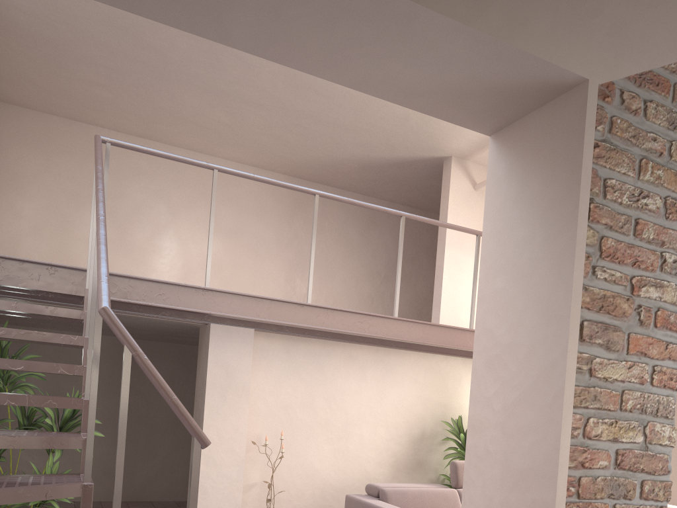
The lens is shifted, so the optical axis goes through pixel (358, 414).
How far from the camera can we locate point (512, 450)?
1.66m

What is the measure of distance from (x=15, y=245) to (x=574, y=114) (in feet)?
21.1

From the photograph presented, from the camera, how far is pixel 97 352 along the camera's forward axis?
8.92 feet

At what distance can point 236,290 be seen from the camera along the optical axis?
24.3 ft

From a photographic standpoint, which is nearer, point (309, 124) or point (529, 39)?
point (529, 39)

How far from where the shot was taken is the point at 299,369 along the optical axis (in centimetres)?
587

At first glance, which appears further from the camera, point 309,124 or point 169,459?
point 169,459

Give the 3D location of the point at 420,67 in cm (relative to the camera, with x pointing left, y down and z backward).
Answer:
(-15, -87, -150)

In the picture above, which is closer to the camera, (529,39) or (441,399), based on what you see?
(529,39)

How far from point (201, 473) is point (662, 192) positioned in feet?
14.5

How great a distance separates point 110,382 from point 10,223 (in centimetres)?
202

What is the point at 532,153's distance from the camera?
1665mm

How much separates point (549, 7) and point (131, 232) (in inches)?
248

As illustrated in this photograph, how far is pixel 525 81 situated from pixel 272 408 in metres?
4.49

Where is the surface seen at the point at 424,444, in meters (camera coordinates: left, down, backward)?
(-0.72, 0.33, -6.57)

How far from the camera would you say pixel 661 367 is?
1.67 metres

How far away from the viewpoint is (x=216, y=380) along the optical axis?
533 cm

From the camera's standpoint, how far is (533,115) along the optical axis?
167 cm

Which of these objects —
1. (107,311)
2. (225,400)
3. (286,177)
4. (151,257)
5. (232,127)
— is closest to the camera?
(107,311)

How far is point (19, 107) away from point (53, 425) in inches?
151

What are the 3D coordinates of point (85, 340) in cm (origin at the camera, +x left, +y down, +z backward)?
(165, -44, -362)

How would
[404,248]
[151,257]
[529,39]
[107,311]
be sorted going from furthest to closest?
[404,248] > [151,257] > [107,311] > [529,39]

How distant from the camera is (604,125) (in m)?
1.53
